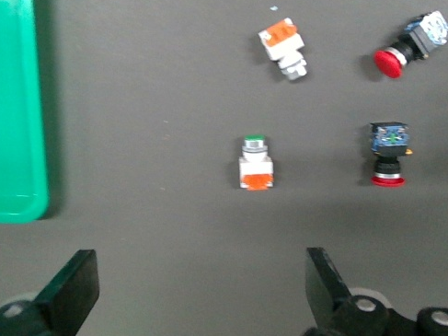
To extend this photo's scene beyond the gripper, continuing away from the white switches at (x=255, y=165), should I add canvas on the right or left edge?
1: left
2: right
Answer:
1
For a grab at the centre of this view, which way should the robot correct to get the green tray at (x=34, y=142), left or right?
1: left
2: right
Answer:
1
